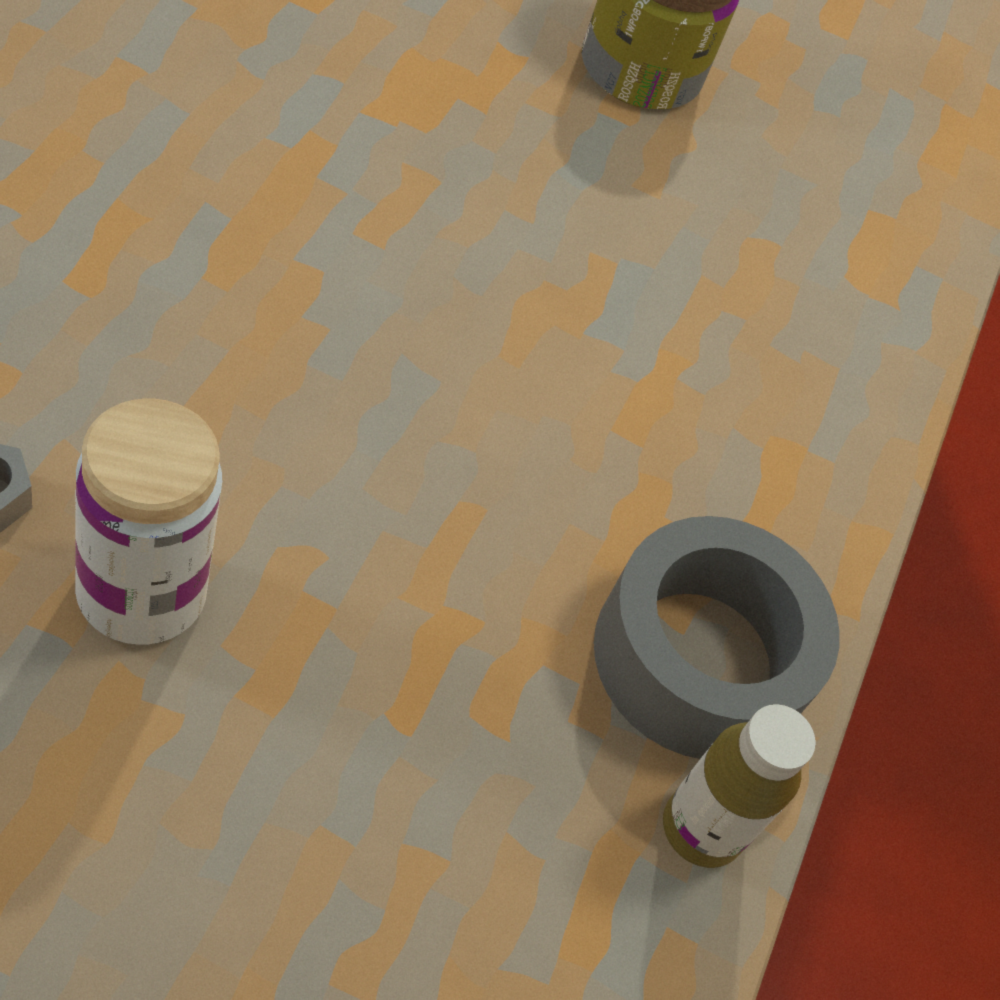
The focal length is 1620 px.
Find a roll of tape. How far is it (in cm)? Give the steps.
Position in the image: (735, 581)
Opposite edges: (601, 678), (820, 580)
Span in pixels = √((820 - 601)² + (678 - 580)²) = 240 px
Actual span ≈ 12.2 cm
Distance = focal length × actual span / span in pixels = 1620 × 12.2 / 240 = 82.3 cm
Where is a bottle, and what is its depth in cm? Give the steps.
Position in the image: (739, 786)
Opposite edges: (706, 752), (774, 816)
Span in pixels = √((774 - 706)² + (816 - 752)²) = 93 px
Actual span ≈ 4.1 cm
Distance = focal length × actual span / span in pixels = 1620 × 4.1 / 93 = 71.4 cm
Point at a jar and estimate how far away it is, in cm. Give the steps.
Position in the image: (146, 520)
Opposite edges: (76, 522), (216, 522)
Span in pixels = 216 - 76 = 140 px
Actual span ≈ 6.0 cm
Distance = focal length × actual span / span in pixels = 1620 × 6.0 / 140 = 69.4 cm
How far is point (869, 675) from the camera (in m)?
1.695
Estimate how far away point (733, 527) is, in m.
0.826
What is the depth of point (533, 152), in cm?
100.8
